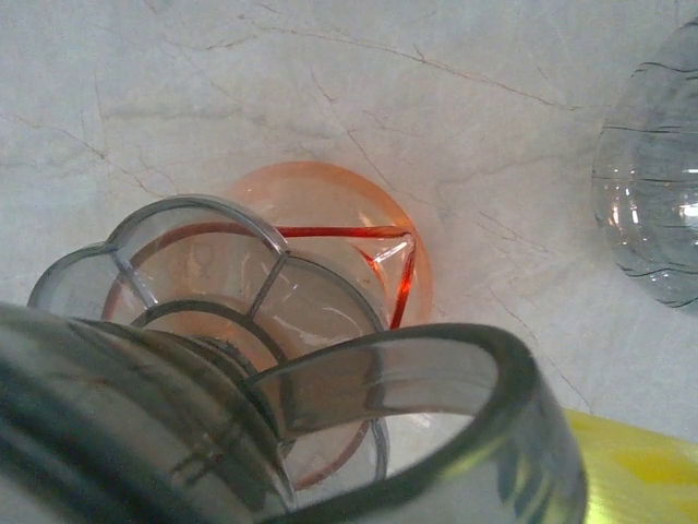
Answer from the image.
Question: How long would a straight line from point column 124, row 43 to point column 341, row 111 be?
A: 19 cm
B: 38 cm
C: 10 cm
Answer: C

Question: How far off is point column 586, row 274 from whoever took this picture?
A: 11 cm
B: 17 cm
Answer: B

Question: Estimate how far from the lens point column 62, row 230 is.
A: 39 cm
B: 21 cm
Answer: B

Question: Distance of point column 124, row 43 from the lens?
A: 18 cm
B: 4 cm
C: 11 cm
D: 7 cm
Answer: A

Question: how far apart point column 62, row 230 and point column 187, row 60
A: 20 cm
B: 80 cm
C: 10 cm
D: 40 cm
Answer: C

Question: How far into the scene is point column 626, row 369, counting from the camera?
A: 18 cm
B: 11 cm
Answer: A

